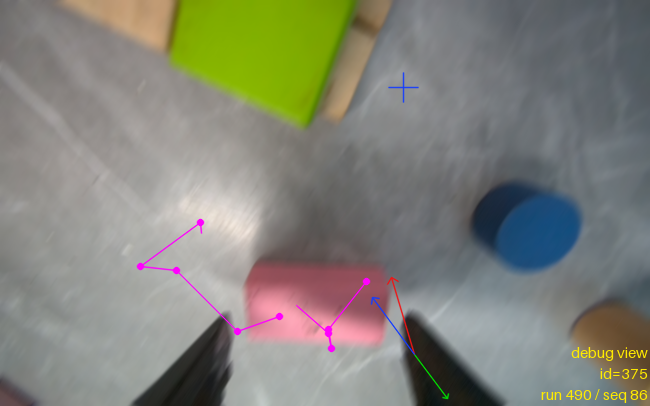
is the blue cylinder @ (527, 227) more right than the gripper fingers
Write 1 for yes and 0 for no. 1
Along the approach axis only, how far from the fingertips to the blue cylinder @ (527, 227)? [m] approximately 0.007 m
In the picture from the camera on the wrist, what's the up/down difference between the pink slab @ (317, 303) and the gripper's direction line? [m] up by 0.007 m
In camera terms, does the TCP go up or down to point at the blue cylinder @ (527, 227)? up
